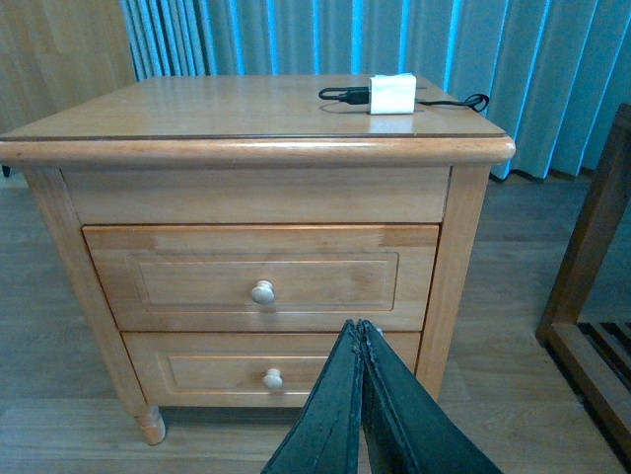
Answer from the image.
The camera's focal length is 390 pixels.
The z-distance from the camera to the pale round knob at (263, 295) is 41.9 centimetres.
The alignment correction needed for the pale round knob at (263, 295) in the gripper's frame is 6.5 centimetres to the left and 19.0 centimetres down.
